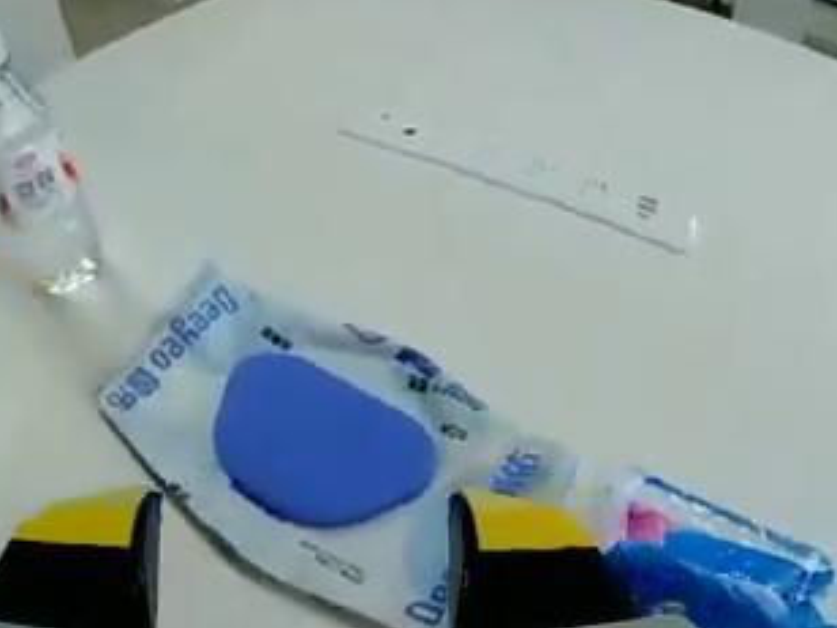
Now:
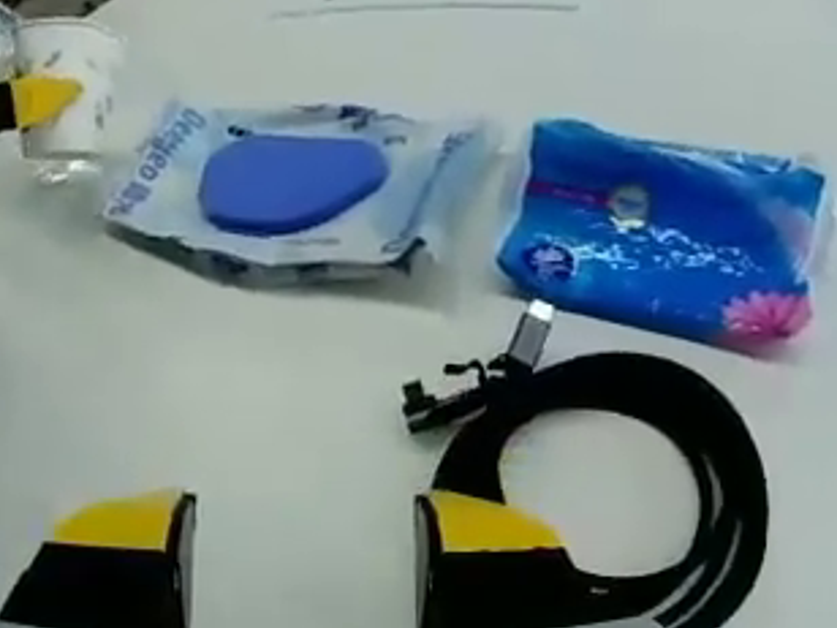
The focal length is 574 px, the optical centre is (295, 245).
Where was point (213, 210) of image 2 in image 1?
[226, 459]
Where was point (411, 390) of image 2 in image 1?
out of view
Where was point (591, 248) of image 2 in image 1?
out of view
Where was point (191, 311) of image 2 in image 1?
[182, 580]
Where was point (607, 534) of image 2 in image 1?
out of view
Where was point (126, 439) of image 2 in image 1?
out of view
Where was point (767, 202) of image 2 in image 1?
out of view
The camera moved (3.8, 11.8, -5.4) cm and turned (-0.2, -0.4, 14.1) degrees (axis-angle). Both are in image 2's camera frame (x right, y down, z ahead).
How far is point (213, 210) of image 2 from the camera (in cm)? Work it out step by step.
Same point in image 1: (226, 459)
Lens distortion: too large to triangulate
Depth ≈ 29.5 cm
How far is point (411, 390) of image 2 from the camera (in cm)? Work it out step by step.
Same point in image 1: out of view, so can't triangulate
Depth ≈ 18.5 cm
